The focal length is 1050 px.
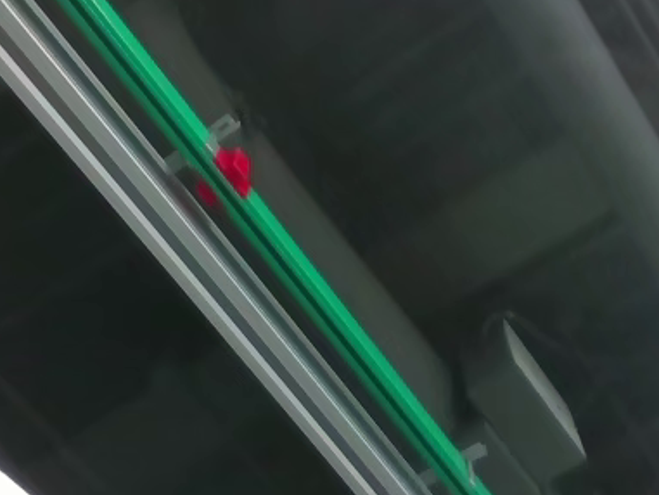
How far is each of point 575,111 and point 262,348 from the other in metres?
0.876

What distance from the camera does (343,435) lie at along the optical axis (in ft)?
7.556

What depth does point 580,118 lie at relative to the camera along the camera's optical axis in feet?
7.785

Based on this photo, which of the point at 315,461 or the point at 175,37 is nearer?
the point at 175,37

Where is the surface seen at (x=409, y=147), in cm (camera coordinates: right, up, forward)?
(20.4, 25.5, 269.2)

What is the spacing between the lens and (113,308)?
2.840m

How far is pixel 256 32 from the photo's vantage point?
2612mm

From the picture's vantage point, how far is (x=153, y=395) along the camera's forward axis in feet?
9.613

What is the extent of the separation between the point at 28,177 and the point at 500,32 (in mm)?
1247

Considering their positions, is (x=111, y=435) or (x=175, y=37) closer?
(x=175, y=37)

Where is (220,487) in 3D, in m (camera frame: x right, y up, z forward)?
(-0.313, -0.689, 3.028)

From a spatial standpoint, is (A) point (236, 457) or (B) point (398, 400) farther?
(A) point (236, 457)

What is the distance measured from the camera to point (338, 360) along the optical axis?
2.335 metres

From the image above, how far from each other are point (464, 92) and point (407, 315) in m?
0.601

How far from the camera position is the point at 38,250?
2.789 m

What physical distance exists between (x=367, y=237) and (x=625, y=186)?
2.315 ft

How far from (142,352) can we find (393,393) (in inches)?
33.74

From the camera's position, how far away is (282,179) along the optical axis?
8.030ft

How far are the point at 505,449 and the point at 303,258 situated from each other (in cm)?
74.9

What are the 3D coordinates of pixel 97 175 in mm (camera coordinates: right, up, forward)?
(-459, 143, 2094)

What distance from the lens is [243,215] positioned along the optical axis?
2.173 m
